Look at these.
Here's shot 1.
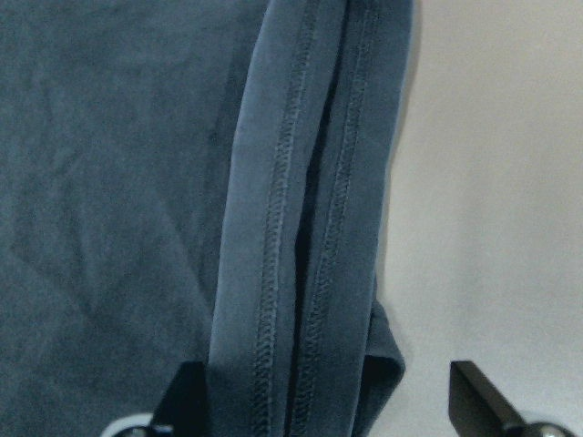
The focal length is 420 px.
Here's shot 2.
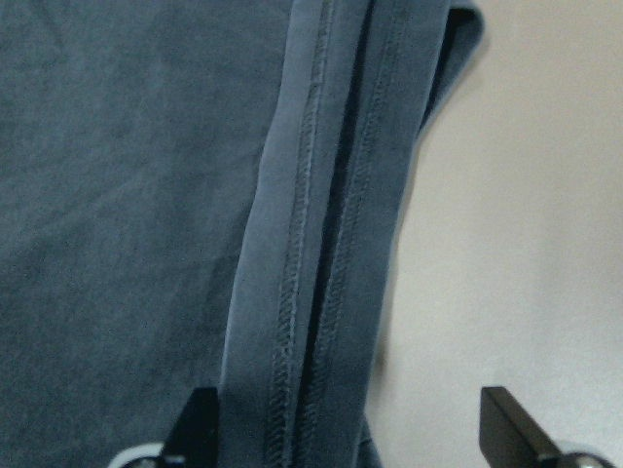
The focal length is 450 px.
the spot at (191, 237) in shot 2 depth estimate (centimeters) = 18
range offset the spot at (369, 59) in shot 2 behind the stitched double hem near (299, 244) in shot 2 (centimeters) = 3
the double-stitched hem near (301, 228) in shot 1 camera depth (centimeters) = 17
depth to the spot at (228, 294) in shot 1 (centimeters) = 15
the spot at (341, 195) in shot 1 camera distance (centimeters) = 17
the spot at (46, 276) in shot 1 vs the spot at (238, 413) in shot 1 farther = spot at (46, 276) in shot 1
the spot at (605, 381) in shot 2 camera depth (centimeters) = 17
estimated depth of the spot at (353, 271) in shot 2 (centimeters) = 17
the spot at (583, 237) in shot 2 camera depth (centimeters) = 18
